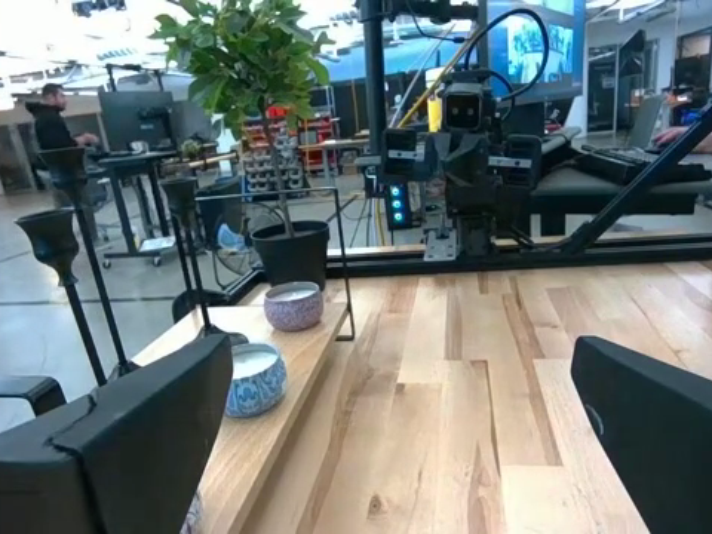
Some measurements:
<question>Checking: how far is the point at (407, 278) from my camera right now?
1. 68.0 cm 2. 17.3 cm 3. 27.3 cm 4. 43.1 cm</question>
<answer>1</answer>
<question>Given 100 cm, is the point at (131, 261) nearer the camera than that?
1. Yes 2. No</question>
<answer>2</answer>
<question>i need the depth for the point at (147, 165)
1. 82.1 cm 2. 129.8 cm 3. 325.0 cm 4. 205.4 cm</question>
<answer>3</answer>
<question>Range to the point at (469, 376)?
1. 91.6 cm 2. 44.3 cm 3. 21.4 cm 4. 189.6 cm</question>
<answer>2</answer>
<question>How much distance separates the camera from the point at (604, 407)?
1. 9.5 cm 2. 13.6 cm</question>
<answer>1</answer>
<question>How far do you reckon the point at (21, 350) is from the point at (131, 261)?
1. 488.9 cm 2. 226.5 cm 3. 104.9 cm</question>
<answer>3</answer>
